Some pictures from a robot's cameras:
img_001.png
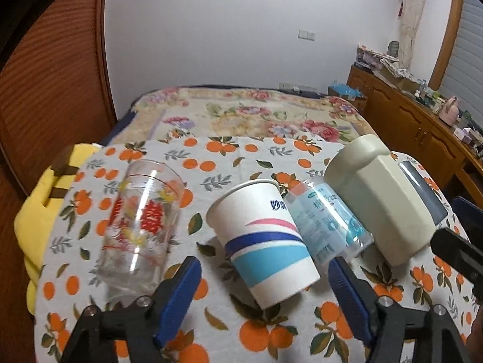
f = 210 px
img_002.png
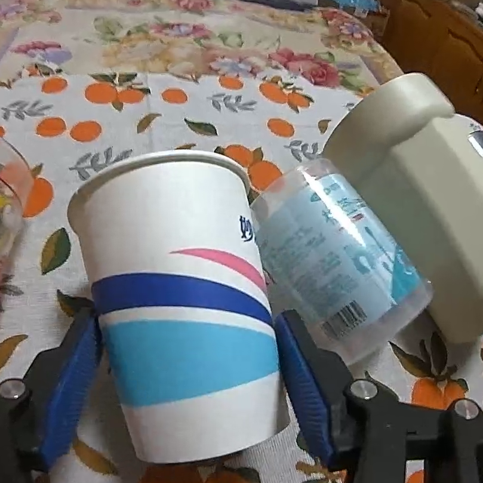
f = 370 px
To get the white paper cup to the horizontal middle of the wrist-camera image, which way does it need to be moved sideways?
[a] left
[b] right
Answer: [b]
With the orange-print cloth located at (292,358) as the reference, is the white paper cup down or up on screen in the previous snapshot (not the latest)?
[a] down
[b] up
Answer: [b]
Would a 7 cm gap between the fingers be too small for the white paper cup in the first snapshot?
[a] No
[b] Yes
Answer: [a]
